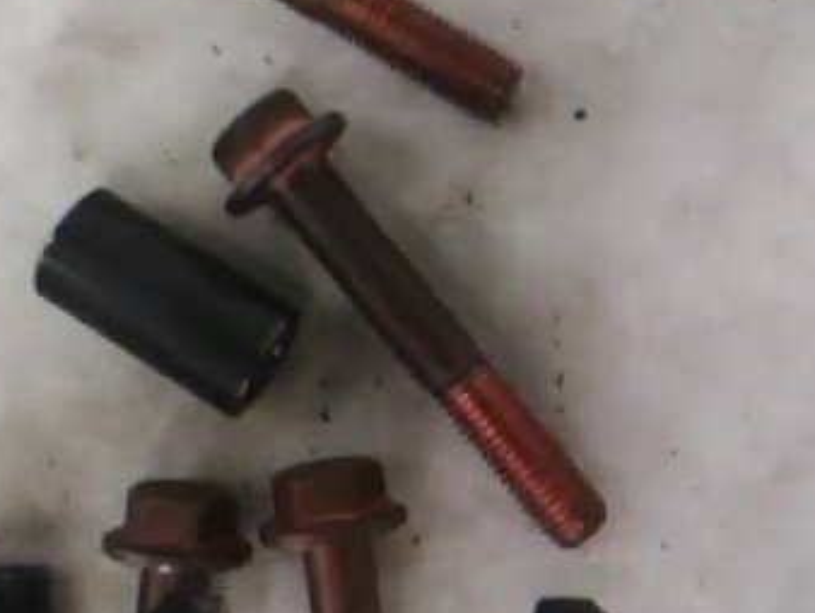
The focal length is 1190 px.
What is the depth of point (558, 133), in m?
0.169
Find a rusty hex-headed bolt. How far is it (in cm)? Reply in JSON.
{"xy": [333, 503], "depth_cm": 15.7}
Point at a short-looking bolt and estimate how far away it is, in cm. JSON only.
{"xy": [177, 532], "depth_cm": 15.7}
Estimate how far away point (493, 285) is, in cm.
17.0
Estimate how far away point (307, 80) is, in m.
0.172
